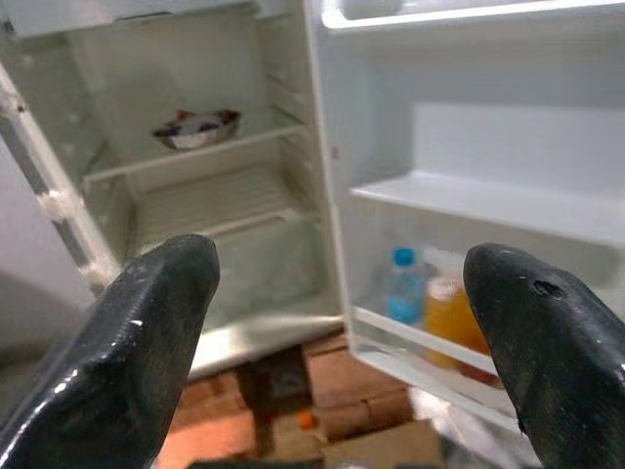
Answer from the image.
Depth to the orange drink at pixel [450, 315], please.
I'd say 53.2 cm.
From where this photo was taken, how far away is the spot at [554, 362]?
6.7 cm, roughly.
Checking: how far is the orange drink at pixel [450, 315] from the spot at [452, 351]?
Straight line: 4.7 cm.
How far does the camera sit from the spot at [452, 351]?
Looks like 52.0 cm.
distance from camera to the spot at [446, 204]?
Approximately 44.1 cm.
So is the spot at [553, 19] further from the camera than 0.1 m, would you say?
yes
